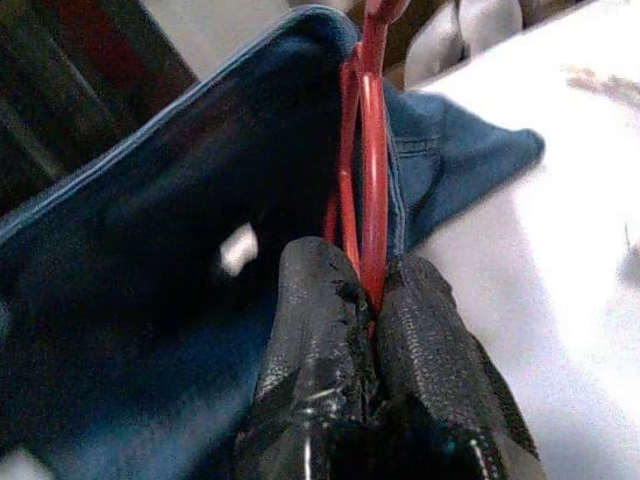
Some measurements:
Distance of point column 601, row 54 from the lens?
Estimated at 42.0 centimetres.
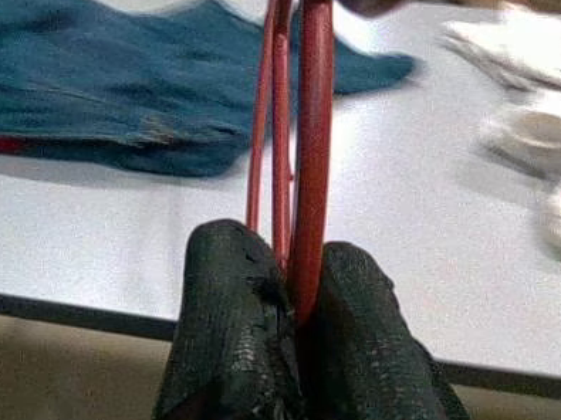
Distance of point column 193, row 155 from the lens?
Estimated at 37.1 centimetres.
